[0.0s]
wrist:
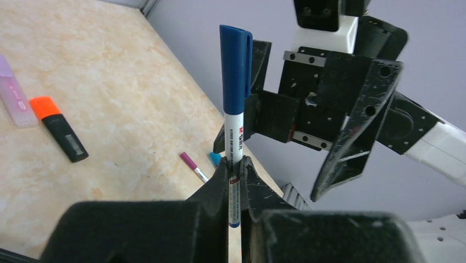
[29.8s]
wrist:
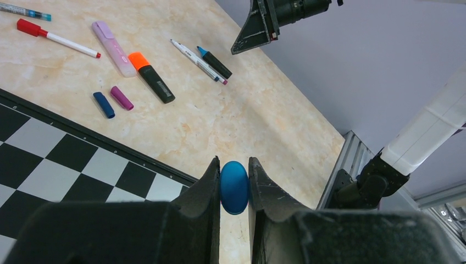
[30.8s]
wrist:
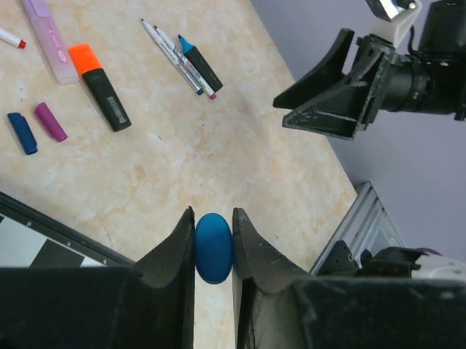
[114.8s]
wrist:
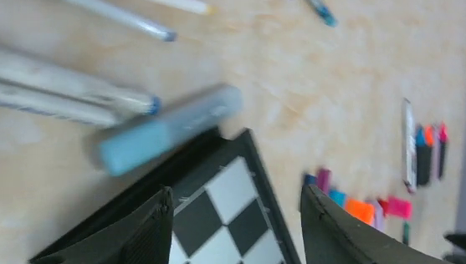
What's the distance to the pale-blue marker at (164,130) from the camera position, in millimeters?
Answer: 240mm
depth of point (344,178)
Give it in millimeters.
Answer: 425mm
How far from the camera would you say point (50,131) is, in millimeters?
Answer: 210mm
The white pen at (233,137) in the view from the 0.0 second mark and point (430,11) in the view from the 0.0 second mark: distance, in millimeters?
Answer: 632mm
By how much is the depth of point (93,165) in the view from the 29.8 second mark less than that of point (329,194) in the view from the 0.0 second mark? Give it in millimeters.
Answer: 466mm
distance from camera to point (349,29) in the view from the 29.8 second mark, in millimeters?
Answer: 647mm
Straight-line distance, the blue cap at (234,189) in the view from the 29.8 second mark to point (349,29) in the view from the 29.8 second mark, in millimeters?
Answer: 690mm
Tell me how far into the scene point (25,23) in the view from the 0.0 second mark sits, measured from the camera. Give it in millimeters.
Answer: 402mm
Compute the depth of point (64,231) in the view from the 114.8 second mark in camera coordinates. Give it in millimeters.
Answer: 221mm
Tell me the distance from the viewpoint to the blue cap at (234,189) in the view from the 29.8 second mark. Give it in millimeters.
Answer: 114mm
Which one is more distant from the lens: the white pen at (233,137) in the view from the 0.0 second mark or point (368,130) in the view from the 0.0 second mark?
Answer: Point (368,130) in the view from the 0.0 second mark
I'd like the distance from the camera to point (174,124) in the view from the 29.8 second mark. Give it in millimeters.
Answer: 395mm
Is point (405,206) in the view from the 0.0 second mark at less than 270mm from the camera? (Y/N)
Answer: N
